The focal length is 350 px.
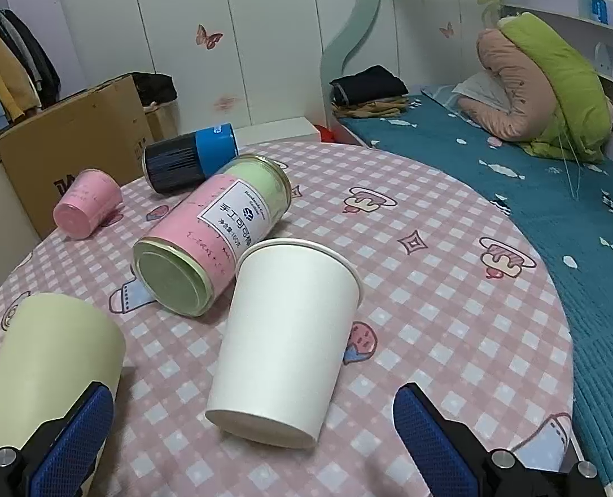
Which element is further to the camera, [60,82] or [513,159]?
[60,82]

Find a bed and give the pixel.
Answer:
[562, 204]

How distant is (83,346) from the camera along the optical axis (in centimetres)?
14.4

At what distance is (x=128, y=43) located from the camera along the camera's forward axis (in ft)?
4.104

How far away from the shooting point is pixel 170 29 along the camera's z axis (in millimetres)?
1276

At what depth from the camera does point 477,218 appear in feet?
0.990

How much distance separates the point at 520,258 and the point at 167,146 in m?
0.377

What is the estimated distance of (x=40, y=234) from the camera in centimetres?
96.9

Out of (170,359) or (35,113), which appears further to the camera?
(35,113)

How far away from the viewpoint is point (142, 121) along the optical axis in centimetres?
108.6

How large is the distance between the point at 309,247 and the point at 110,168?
3.204ft

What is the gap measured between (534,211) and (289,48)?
1.260 meters

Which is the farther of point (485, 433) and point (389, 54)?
point (389, 54)

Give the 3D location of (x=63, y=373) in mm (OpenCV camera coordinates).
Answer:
(-114, 58, 128)

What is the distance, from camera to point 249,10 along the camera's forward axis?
1.314m

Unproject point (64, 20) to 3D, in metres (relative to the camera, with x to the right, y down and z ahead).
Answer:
(-1.000, -1.089, 1.029)

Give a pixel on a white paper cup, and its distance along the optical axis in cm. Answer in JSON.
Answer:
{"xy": [285, 339], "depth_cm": 14.5}

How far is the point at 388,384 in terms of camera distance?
0.181 m

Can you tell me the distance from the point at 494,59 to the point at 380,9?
0.598 meters
